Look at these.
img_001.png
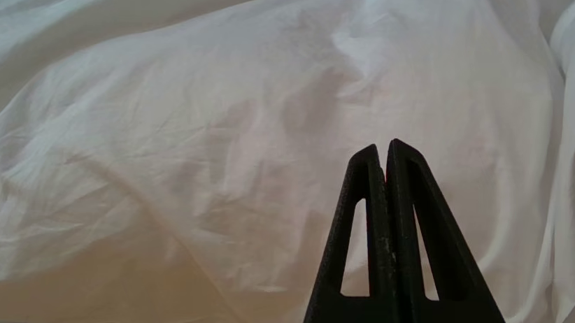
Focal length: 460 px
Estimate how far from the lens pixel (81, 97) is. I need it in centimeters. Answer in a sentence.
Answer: I'd estimate 41.8 cm.
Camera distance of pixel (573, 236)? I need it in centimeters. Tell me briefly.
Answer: Close to 27.4 cm.
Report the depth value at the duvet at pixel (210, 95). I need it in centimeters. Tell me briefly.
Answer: Somewhere near 40.1 cm.
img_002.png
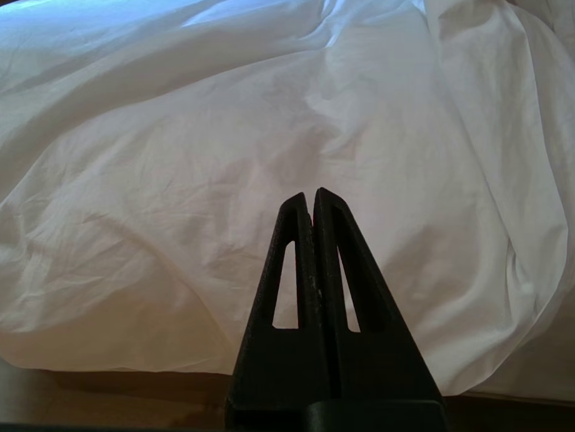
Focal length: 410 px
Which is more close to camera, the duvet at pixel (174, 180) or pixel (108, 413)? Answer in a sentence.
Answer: It's the duvet at pixel (174, 180).
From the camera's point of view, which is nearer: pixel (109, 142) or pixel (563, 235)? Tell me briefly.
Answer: Pixel (563, 235), by the look of it.
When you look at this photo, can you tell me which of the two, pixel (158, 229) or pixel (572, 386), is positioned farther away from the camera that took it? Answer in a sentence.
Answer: Pixel (572, 386) is farther.
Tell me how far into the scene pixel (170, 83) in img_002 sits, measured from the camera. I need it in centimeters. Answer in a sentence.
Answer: The camera is 48.2 cm from pixel (170, 83) in img_002.
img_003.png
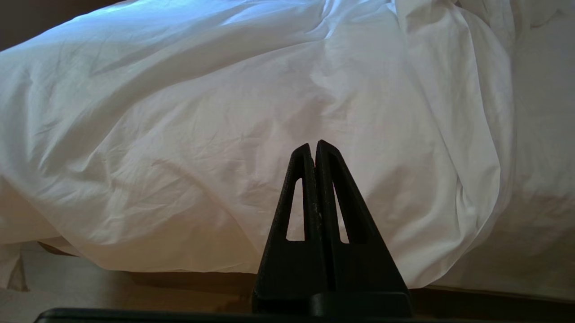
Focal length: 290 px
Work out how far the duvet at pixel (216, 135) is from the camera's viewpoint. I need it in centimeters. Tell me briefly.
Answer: Looks like 37.4 cm.
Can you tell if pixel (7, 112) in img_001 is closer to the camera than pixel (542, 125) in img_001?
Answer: no
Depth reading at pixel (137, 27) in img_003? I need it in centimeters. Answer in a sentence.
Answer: It's roughly 58.8 cm from the lens.
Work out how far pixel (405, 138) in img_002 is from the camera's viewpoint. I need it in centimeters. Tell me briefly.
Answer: 38.2 cm, roughly.
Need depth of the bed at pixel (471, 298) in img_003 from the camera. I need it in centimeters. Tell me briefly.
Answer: Around 51.9 cm.
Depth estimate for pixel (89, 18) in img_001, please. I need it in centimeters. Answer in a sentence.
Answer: That's 48.4 cm.
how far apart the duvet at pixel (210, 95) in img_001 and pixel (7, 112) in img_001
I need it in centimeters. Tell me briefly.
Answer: Just about 17.6 cm.
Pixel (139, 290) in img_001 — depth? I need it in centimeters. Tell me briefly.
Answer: 40.0 cm.
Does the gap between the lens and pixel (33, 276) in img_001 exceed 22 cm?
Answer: yes
